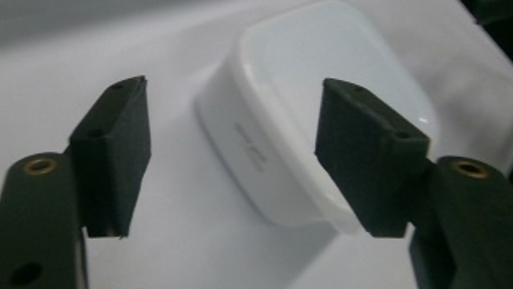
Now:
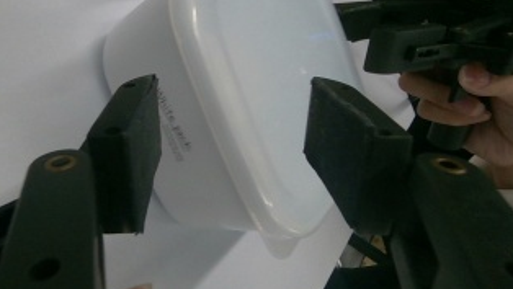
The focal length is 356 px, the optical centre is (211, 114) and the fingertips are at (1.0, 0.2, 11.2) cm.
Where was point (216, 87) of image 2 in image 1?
[272, 116]
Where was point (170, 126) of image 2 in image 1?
[247, 147]
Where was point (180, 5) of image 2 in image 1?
[238, 65]
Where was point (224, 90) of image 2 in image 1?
[279, 117]
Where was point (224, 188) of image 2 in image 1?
[297, 189]
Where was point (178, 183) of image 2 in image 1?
[265, 189]
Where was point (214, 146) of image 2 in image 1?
[282, 158]
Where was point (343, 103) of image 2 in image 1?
[358, 105]
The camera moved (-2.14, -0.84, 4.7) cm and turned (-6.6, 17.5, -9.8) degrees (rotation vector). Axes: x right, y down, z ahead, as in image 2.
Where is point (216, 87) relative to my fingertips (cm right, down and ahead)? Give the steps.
Same point in image 1: (272, 116)
Lens distortion: small
Corrected for the turn = (272, 116) rotated by (6.6, -17.5, 9.8) degrees = (165, 76)
Disparity in x = 165 - 216 = -51 px
Pixels from centre = 165 - 211 = -46 px
Depth = (focal length * move right - pixels from centre * move ahead) / disparity = (356 * (-2.14) - (-46) * 4.7) / (-51) = (-761.84 - (-216.2)) / (-51) = -545.64 / (-51) = 10.7 cm
Right of the camera = (x - centre x) * depth / focal length = (216 - 211) * 10.7 / 356 = 0.2 cm
Down from the camera = (y - centre y) * depth / focal length = (87 - 114) * 10.7 / 356 = -0.8 cm
From the fingertips = (right, down, depth) - fingertips = (0.2, -0.8, 10.7) - (1.0, 0.2, 11.2) = (-0.8, -1.0, -0.5) cm
Between the fingers? maybe
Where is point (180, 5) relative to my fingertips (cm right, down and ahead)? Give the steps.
Same point in image 1: (238, 65)
Lens distortion: small
Corrected for the turn = (238, 65) rotated by (6.6, -17.5, 9.8) degrees = (140, 17)
Disparity in x = 140 - 180 = -40 px
Pixels from centre = 140 - 211 = -71 px
Depth = (focal length * move right - pixels from centre * move ahead) / disparity = (356 * (-2.14) - (-71) * 4.7) / (-40) = (-761.84 - (-333.7)) / (-40) = -428.14 / (-40) = 10.7 cm
Right of the camera = (x - centre x) * depth / focal length = (180 - 211) * 10.7 / 356 = -0.9 cm
Down from the camera = (y - centre y) * depth / focal length = (5 - 114) * 10.7 / 356 = -3.3 cm
From the fingertips = (right, down, depth) - fingertips = (-0.9, -3.3, 10.7) - (1.0, 0.2, 11.2) = (-1.9, -3.5, -0.5) cm
Between the fingers? no
